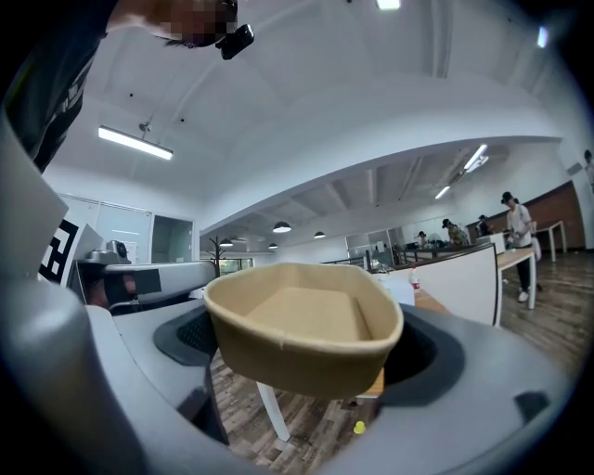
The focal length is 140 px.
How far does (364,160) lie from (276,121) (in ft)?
6.22

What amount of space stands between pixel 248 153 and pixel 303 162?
140.9 centimetres

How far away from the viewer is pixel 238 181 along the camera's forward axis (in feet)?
8.11

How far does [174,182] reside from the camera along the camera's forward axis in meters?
2.52

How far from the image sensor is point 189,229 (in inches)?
110.41

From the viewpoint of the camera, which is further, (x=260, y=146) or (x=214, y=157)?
(x=214, y=157)

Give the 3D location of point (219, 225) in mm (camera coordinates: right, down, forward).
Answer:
(-1706, -208, 2802)

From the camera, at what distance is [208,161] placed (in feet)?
9.13

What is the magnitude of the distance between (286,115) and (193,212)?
291.8 cm

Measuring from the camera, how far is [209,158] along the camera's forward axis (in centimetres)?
269.3

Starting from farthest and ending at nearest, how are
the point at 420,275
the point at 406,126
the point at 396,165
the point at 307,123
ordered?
the point at 396,165, the point at 307,123, the point at 406,126, the point at 420,275

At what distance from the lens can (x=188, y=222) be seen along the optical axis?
277.6 cm

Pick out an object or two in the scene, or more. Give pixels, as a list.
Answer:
- container (302,339)

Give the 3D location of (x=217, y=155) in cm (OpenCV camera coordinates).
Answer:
(-183.5, -182.7, 268.3)

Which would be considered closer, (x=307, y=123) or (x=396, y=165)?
(x=307, y=123)

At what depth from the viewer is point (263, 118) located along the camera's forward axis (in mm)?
2070

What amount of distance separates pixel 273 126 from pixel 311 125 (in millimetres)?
868

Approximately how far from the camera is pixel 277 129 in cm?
215.4
